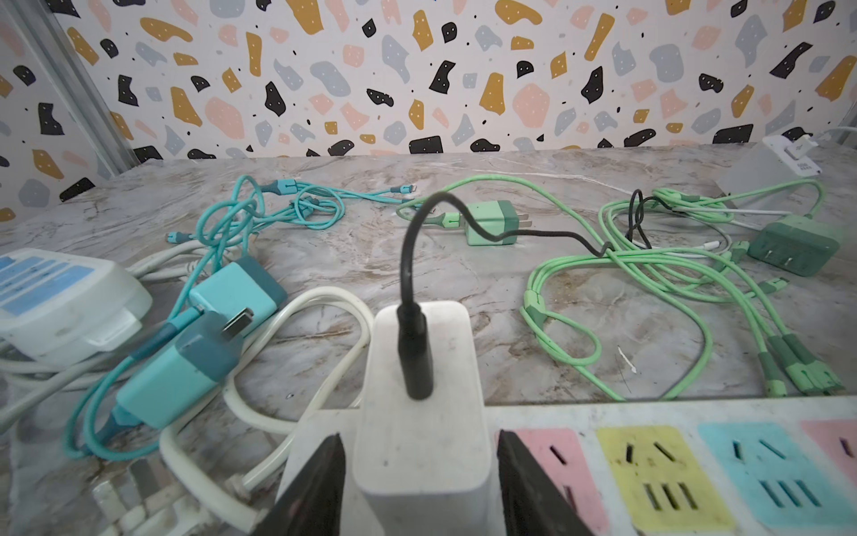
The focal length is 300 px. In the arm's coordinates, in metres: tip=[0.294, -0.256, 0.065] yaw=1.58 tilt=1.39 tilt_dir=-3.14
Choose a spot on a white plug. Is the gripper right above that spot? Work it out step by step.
White plug: pixel (440, 418)
Where the gripper would land: (423, 448)
Offset right in the picture ≈ 0.003 m
Offset up in the picture ≈ -0.007 m (measured parallel to the ground, though from here the point appears above the landing spot)
Picture right, in the arm's axes = (cos(yaw), sin(yaw)) = (cos(1.58), sin(1.58)) = (-0.009, 1.000)
Picture up, in the arm's axes = (-sin(yaw), cos(yaw)) = (-1.000, -0.009)
Move = offset right × picture right + offset up × picture up = 0.003 × (-0.009, 1.000) + (-0.007) × (-1.000, -0.009) = (0.007, 0.003) m
New position = tip + move = (0.294, -0.256) + (0.007, 0.003) = (0.301, -0.253) m
Distance to move = √(0.007² + 0.003²) = 0.008 m
Lined up (within 0.02 m)? 0.008 < 0.02, so yes
